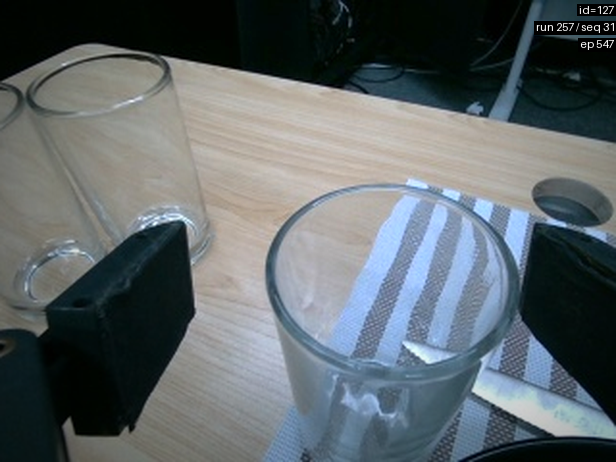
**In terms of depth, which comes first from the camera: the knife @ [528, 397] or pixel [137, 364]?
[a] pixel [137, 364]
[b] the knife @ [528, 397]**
[a] pixel [137, 364]

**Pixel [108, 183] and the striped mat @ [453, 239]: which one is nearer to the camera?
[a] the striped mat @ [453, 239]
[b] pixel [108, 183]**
[a] the striped mat @ [453, 239]

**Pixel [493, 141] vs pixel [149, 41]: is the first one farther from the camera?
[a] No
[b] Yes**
[a] No

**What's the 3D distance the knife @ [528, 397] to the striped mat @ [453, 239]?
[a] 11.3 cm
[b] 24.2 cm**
[a] 11.3 cm

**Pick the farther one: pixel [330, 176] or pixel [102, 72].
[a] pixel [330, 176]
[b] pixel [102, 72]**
[a] pixel [330, 176]

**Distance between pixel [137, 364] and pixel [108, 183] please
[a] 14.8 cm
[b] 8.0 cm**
[a] 14.8 cm

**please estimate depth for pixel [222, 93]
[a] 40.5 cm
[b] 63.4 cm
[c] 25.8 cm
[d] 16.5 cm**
[a] 40.5 cm

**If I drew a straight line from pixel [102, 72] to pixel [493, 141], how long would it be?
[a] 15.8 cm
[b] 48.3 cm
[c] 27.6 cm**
[c] 27.6 cm

